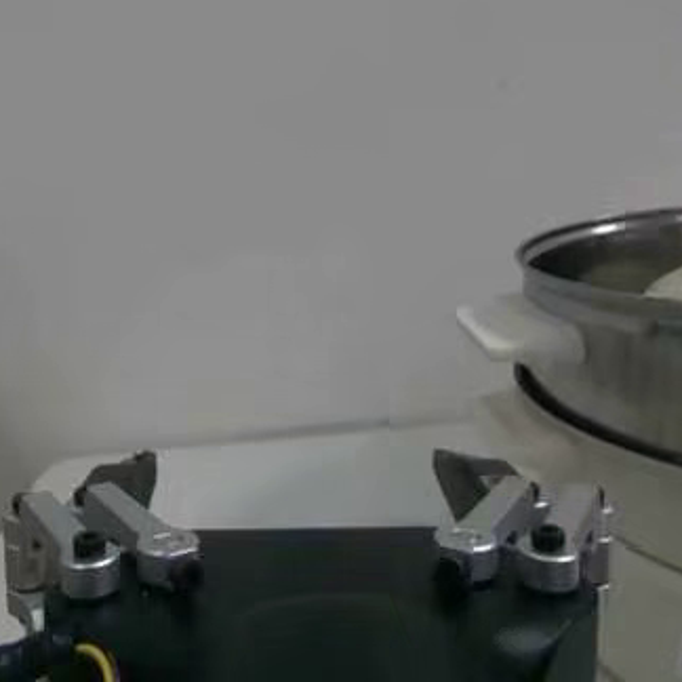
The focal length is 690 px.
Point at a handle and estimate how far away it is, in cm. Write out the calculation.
Location: (518, 333)
Edges: (466, 328), (575, 328)
Apparent span = 575 − 466 = 109 px
Actual span ≈ 5.5 cm
Distance from the camera = focal length × actual span / apparent span = 690 × 5.5 / 109 = 34.8 cm
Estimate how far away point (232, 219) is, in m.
0.673
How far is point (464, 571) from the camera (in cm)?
15.9
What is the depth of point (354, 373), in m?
0.712
